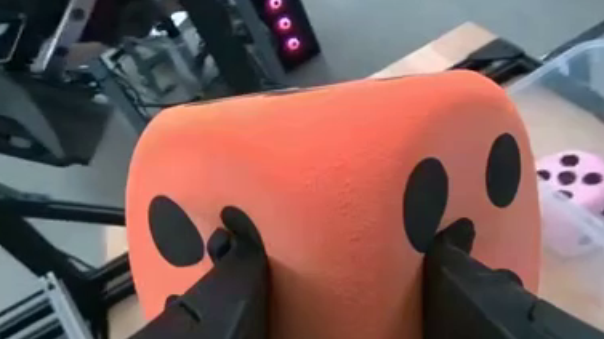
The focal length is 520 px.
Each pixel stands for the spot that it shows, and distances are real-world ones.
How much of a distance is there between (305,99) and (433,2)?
280.8 centimetres

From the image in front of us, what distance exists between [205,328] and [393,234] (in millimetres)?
37

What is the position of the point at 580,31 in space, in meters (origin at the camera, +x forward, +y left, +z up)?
(2.107, -1.130, 0.562)

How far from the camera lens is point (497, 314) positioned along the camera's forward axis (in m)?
0.072

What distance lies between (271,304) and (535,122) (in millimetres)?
687

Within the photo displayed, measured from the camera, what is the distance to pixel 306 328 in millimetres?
91

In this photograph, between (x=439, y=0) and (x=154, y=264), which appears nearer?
(x=154, y=264)

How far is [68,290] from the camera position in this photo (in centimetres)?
71.4

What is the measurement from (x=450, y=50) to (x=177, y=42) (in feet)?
7.931

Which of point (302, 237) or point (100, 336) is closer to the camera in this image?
point (302, 237)

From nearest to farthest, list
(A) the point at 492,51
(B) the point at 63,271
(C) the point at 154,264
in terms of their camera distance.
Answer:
(C) the point at 154,264 → (B) the point at 63,271 → (A) the point at 492,51

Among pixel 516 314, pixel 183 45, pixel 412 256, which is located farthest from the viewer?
pixel 183 45

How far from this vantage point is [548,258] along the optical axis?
1.808ft

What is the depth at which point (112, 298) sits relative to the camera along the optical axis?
758mm

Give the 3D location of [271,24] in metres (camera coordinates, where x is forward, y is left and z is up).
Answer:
(2.529, 0.149, 0.705)

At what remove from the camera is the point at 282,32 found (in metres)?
2.565

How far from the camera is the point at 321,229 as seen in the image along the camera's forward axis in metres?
0.087

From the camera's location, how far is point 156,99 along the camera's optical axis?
8.977ft

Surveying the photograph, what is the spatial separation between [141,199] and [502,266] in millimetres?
85

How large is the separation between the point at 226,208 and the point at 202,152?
1.2 centimetres

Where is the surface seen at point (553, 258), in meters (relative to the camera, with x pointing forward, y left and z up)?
(0.549, -0.265, -0.094)

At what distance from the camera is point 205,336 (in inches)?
2.55

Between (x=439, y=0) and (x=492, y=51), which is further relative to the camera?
(x=439, y=0)
